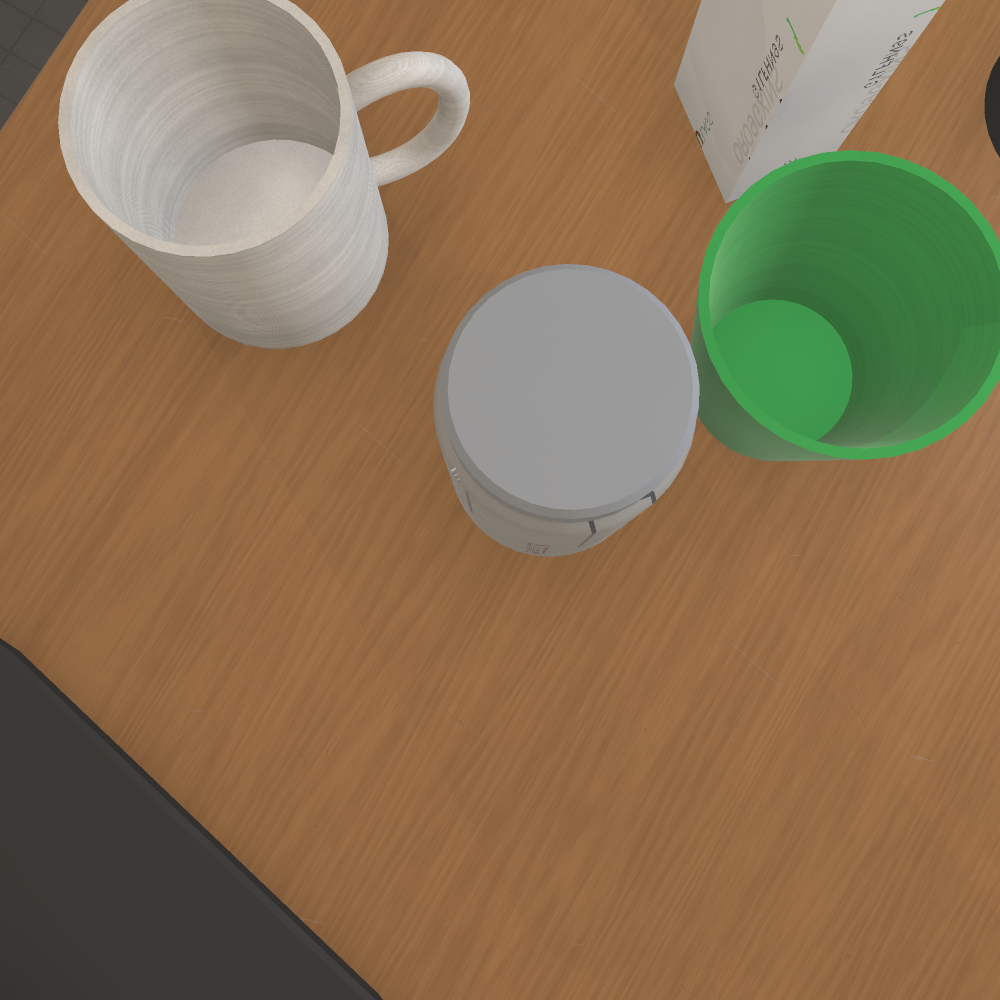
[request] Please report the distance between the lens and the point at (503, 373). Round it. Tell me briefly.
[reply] Its depth is about 25 cm.
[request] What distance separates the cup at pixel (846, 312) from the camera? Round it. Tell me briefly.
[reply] 36 cm, roughly.
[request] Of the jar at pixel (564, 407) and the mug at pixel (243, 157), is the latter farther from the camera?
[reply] Yes.
